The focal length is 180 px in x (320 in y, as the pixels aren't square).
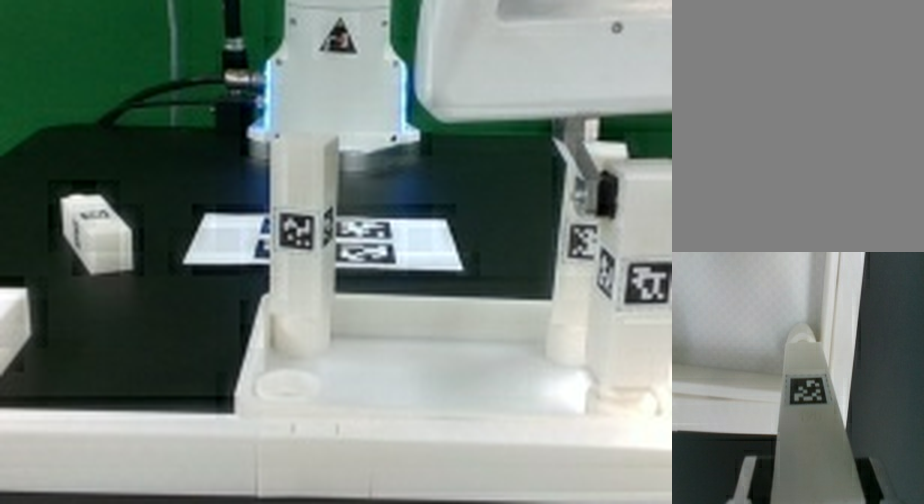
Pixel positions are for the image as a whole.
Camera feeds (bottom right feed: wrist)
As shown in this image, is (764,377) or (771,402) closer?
(771,402)

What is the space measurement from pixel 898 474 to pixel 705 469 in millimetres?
252

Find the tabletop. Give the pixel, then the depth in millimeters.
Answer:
(739, 319), 187 millimeters

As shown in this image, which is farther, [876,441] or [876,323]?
[876,441]

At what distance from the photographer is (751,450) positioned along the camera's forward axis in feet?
0.725

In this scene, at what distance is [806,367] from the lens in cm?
10.7

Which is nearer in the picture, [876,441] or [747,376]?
[747,376]

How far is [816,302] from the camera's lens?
0.186m

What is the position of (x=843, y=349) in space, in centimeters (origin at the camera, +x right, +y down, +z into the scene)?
(4.1, -1.4, 16.8)

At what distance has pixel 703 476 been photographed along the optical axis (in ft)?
0.741

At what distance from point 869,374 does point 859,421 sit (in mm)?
35

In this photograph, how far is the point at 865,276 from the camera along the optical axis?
184 mm

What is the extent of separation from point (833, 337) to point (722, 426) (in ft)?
0.392

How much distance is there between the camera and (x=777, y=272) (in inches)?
7.04

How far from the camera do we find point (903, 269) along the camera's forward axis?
18.4cm

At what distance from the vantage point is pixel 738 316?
186 millimetres

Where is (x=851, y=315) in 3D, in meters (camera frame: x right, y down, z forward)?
(0.047, -0.031, 0.162)

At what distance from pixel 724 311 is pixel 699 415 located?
0.208ft
